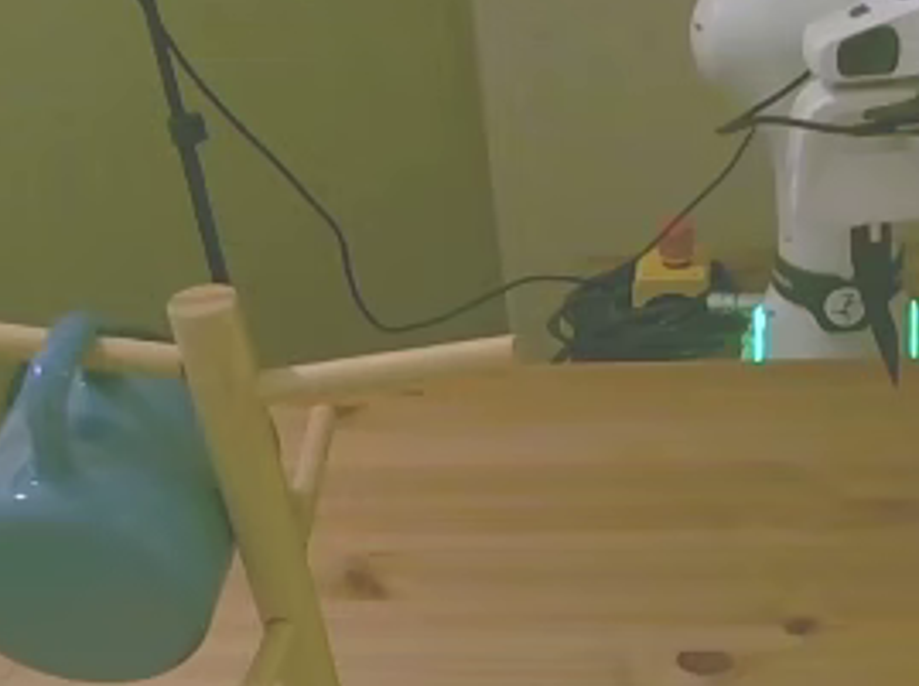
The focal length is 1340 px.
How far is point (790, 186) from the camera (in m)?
0.716
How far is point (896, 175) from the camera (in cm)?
70.8
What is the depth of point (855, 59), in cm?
66.7
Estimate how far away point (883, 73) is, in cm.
66.9
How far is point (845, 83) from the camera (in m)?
0.673
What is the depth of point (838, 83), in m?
0.673
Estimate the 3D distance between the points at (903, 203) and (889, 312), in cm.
6.5
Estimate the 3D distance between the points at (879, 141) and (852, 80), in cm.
4.3
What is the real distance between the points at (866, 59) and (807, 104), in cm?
4.0
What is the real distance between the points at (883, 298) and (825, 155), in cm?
9.1
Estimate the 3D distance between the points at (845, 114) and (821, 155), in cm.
2.5
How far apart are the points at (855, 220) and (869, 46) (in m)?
0.095
